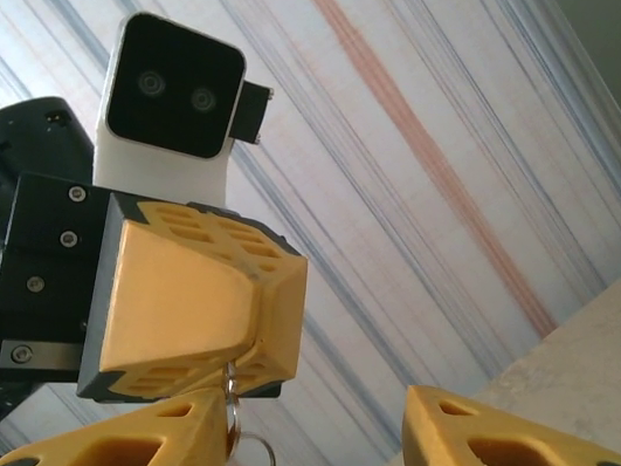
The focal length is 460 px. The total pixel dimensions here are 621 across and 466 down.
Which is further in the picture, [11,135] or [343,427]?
[343,427]

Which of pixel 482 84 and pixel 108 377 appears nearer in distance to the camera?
pixel 108 377

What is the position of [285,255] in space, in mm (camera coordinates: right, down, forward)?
(-7, 6, 128)

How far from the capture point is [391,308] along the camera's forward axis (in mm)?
704

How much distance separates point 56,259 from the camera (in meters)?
0.147

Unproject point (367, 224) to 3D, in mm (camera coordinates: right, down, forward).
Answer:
(86, -13, 690)

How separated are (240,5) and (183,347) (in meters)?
0.650

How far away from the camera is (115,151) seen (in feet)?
0.526

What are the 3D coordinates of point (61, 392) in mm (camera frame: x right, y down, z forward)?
(-355, 227, 649)

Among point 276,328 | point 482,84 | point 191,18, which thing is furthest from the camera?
point 482,84

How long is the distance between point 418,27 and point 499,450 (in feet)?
2.287

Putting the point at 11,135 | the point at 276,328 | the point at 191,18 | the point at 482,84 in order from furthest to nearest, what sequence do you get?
1. the point at 482,84
2. the point at 191,18
3. the point at 11,135
4. the point at 276,328

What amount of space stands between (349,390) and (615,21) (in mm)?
2226

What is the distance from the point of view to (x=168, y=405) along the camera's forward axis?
8.2cm

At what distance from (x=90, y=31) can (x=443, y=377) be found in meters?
0.720

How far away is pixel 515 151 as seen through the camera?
27.67 inches

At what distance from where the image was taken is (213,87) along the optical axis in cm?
16.6

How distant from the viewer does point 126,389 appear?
11.6 cm

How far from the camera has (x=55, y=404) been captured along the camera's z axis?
64.9 centimetres

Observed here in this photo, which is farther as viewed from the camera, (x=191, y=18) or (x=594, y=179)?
(x=594, y=179)

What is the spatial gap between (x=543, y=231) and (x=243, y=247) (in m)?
0.707

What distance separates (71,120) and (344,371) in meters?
0.572

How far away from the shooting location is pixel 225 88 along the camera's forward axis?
0.168 meters
